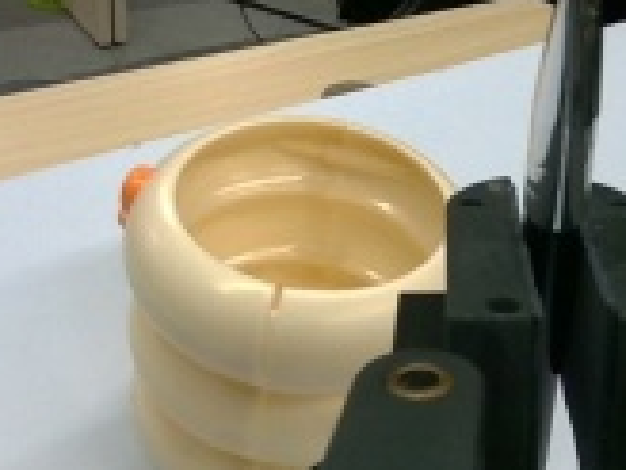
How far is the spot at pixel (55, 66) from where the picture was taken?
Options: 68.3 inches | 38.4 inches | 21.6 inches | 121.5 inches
68.3 inches

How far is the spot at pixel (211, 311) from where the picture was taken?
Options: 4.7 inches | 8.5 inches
8.5 inches

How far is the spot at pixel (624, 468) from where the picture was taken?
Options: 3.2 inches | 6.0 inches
3.2 inches

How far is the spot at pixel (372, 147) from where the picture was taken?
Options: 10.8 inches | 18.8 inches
10.8 inches

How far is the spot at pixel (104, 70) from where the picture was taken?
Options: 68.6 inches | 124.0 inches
68.6 inches

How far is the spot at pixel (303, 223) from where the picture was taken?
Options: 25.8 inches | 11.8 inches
11.8 inches

